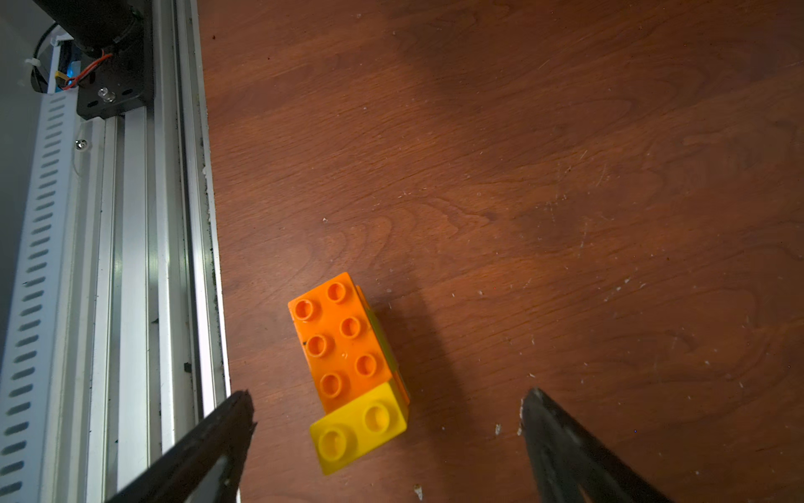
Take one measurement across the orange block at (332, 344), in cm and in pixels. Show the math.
Actual size ≈ 3.1 cm
Opposite edges: (305, 354), (374, 329)
Apparent size = sqrt((374 - 305)^2 + (354 - 329)^2) = 73 px
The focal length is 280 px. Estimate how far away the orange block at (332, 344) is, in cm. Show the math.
Depth = focal length * actual size / apparent size = 280 * 3.1 / 73 = 11.9 cm
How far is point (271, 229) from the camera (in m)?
0.21
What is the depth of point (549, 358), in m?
0.17
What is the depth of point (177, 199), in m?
0.23
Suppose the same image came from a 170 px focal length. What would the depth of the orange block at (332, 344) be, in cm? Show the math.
Depth = focal length * actual size / apparent size = 170 * 3.1 / 73 = 7.2 cm
